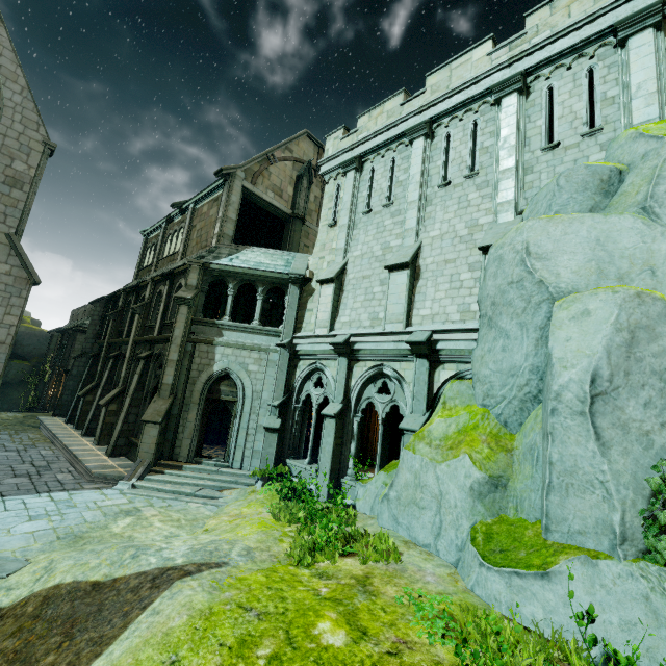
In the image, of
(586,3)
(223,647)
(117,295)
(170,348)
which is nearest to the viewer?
(223,647)

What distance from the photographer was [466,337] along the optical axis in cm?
934

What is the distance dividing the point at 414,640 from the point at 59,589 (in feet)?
18.9

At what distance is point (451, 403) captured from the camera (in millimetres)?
8961

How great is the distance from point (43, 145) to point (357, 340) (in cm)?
1739

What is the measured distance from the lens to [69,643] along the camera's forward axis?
15.3ft

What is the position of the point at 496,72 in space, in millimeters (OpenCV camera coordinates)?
(5510, -8764, 11195)

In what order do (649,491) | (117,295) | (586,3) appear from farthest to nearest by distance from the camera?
(117,295)
(586,3)
(649,491)

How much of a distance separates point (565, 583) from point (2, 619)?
8.68 m

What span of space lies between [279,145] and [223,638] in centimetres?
2175

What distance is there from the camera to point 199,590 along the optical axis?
5.26 metres

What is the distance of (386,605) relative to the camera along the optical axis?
507 centimetres

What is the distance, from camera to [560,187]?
8.11 m

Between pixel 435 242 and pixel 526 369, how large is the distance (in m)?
5.75

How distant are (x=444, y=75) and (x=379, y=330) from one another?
10204mm

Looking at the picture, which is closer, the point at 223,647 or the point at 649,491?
the point at 223,647

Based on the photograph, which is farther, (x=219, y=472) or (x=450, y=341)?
(x=219, y=472)

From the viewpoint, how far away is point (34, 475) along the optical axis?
1202cm

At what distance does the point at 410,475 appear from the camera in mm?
7941

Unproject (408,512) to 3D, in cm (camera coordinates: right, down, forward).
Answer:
(178, 423, 784)

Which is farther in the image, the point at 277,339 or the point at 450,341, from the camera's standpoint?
the point at 277,339

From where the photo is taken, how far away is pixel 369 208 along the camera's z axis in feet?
46.5

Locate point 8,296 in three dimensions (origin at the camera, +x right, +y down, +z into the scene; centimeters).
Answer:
(-1420, -162, 1459)
